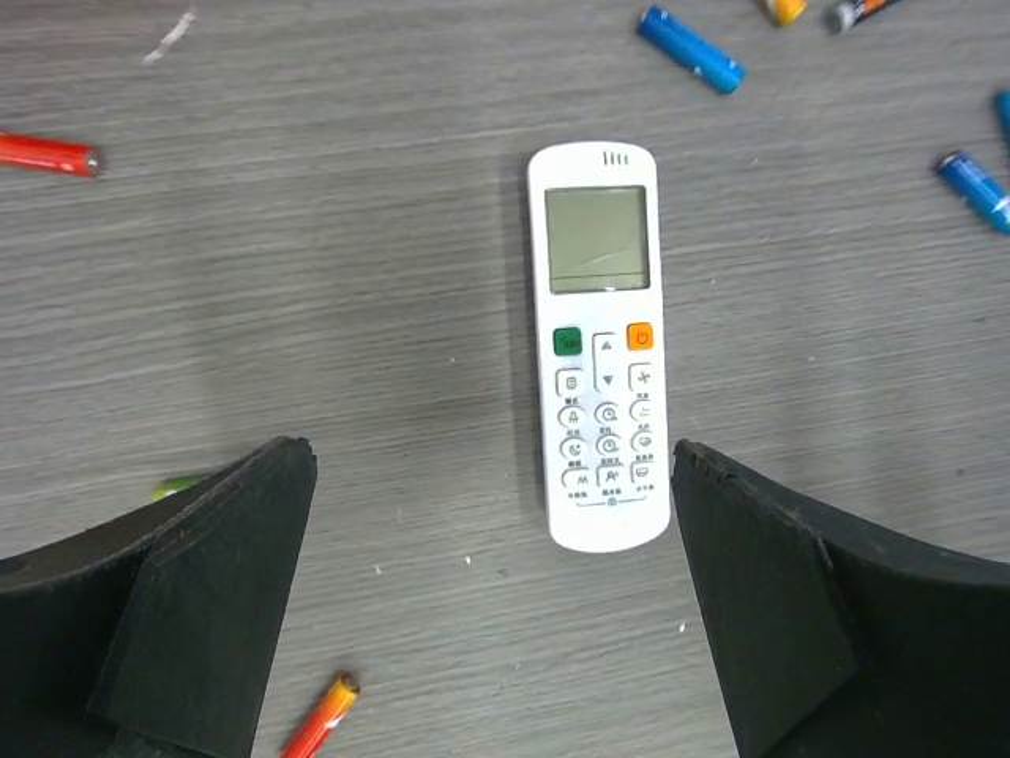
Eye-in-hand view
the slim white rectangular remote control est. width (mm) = 45
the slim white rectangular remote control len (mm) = 144
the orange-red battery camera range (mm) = 230
